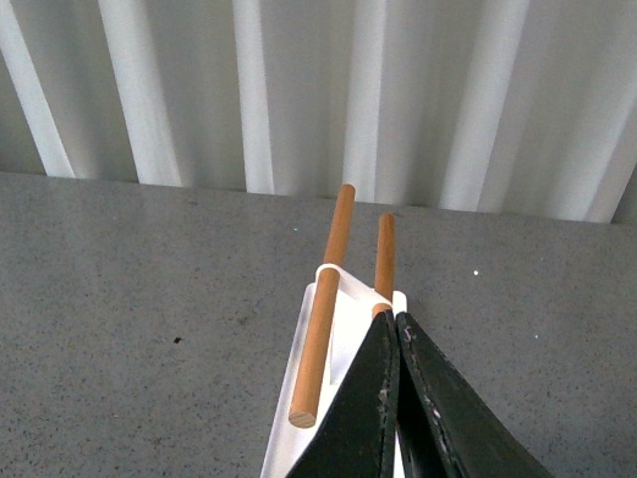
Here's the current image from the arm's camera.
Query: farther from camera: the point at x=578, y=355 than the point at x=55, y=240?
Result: No
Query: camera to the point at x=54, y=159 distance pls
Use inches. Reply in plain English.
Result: The point at x=54, y=159 has a depth from the camera of 28 in.
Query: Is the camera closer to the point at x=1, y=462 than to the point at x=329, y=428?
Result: No
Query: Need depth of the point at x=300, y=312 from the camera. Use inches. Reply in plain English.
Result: The range from the camera to the point at x=300, y=312 is 20 in.
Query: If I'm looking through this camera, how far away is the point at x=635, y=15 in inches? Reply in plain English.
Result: Looking through the camera, the point at x=635, y=15 is about 20 in away.
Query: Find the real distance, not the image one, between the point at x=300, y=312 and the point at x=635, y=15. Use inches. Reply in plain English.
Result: The real-world distance between the point at x=300, y=312 and the point at x=635, y=15 is approximately 19 in.
